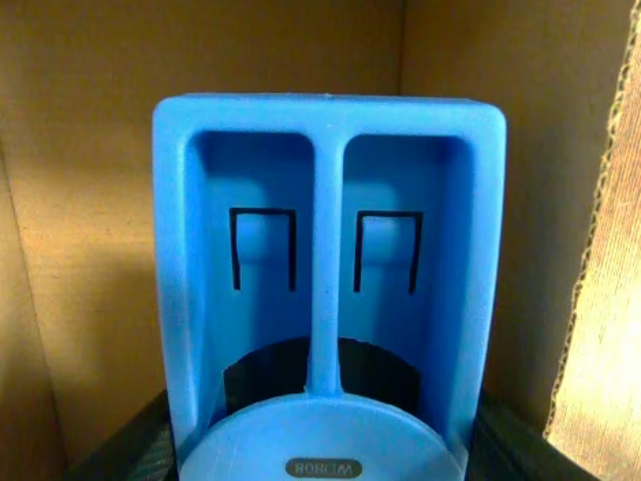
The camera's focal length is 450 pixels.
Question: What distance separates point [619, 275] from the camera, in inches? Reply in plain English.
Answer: Measured from the camera, point [619, 275] is 7.6 in away.

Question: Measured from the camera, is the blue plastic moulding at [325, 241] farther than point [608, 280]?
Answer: No

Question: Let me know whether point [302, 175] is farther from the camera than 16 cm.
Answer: No

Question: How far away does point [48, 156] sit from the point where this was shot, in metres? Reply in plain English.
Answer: Point [48, 156] has a depth from the camera of 0.145 m.

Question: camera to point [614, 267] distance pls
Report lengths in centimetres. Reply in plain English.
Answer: Point [614, 267] appears at a camera distance of 19.2 cm.

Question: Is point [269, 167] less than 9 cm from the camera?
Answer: Yes

